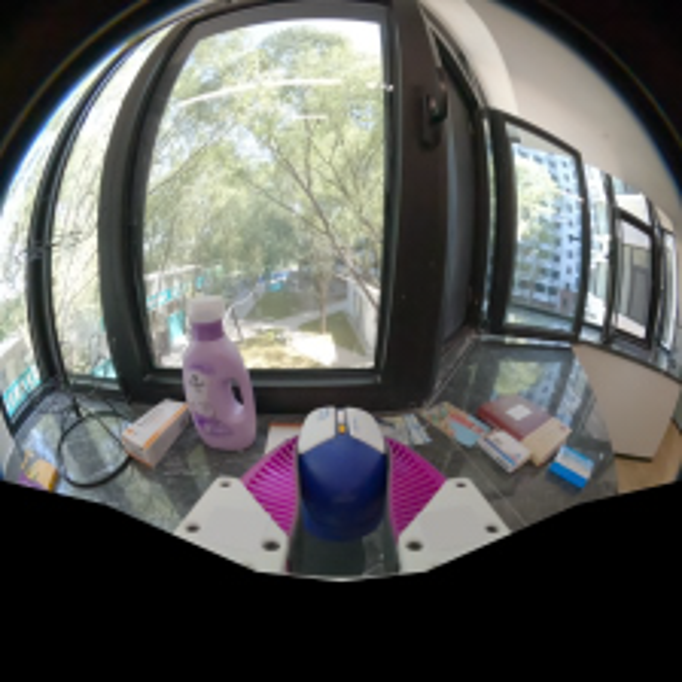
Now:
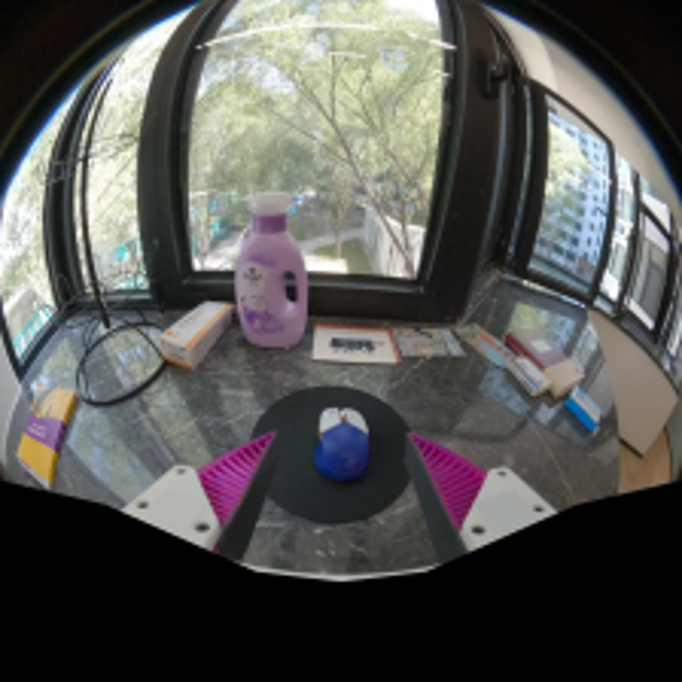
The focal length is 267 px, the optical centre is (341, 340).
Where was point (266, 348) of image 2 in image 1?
[220, 451]
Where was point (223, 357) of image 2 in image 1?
[181, 458]
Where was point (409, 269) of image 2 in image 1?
[365, 357]
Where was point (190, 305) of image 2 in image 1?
[153, 402]
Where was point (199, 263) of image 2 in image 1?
[159, 360]
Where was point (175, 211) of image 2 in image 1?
[130, 309]
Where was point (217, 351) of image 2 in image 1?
[175, 451]
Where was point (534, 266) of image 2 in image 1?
[512, 317]
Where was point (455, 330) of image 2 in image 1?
[420, 414]
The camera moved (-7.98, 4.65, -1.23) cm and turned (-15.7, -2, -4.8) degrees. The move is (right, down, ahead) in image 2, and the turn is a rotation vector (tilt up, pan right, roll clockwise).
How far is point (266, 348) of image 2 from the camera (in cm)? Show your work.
Match in image 1: (220, 451)
Lens distortion: too large to triangulate
Estimated depth ≈ 48.7 cm
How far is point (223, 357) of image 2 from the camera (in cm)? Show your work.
Match in image 1: (181, 458)
Lens distortion: too large to triangulate
Estimated depth ≈ 45.2 cm
